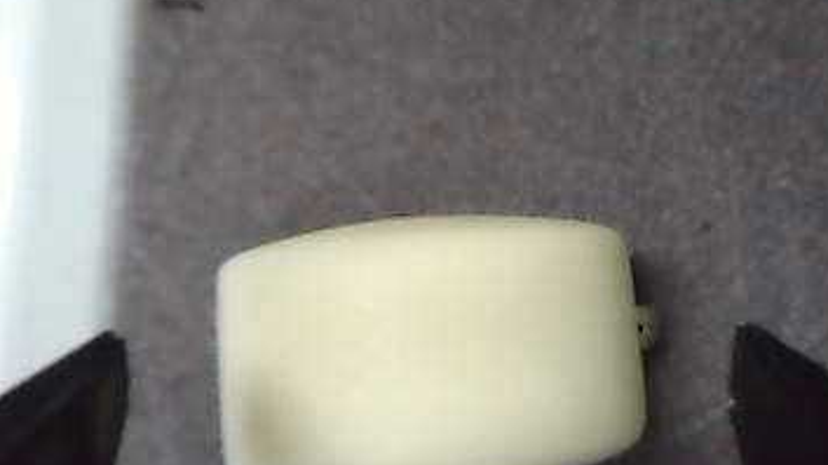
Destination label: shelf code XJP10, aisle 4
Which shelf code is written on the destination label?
XJP10
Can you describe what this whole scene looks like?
A smooth, pale cream object with rounded corners and a small loop-like bump on its right side sits on a grey surface. Dark gripper tips show at the lower left and right edges. A blurry white strip runs along the left side of the view.
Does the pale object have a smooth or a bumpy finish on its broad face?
Its broad face looks smooth and plain.
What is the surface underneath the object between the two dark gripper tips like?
A grey, speckled surface
